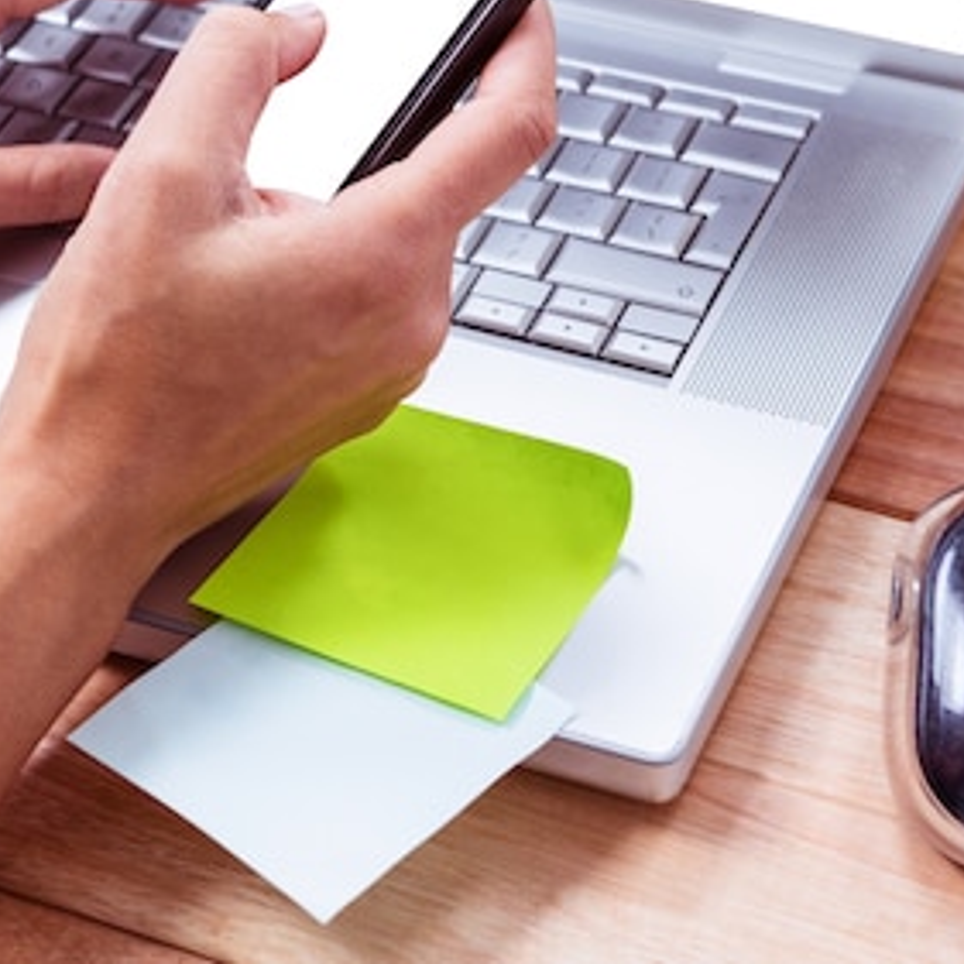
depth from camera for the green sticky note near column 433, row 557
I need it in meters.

Depth: 0.949 m.

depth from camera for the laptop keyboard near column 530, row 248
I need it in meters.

Depth: 1.027 m.

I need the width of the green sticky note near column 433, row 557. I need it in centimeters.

It measures about 6.8 cm.

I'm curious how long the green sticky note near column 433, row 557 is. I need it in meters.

About 0.099 m.

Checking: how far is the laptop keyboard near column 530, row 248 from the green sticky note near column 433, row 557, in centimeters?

Estimated: 10.8 cm.

